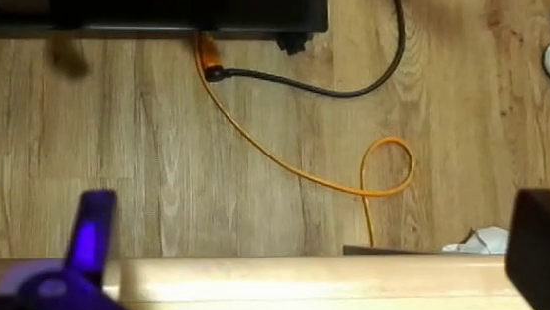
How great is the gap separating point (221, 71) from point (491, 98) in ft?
1.645

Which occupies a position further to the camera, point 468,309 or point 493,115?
point 493,115

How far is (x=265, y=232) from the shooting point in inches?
50.14

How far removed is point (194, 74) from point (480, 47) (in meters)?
0.532

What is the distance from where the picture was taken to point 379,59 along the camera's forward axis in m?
1.347

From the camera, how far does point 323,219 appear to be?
129.9cm

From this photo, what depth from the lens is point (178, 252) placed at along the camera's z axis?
1.237m

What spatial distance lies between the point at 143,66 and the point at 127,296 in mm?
848

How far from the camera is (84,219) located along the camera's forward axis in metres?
0.140

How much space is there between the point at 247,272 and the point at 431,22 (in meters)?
1.005

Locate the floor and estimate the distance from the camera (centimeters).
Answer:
[140, 129], 124.0 centimeters

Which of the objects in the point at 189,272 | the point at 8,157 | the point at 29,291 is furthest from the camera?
the point at 8,157

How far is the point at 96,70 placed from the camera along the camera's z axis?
1231mm

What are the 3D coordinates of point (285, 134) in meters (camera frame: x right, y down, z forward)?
(0.016, -0.037, 1.296)

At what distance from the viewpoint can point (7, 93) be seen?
1192mm

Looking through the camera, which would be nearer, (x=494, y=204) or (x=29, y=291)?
(x=29, y=291)

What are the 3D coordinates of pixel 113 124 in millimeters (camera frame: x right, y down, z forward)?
(-280, -53, 1229)

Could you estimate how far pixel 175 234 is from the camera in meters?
1.238
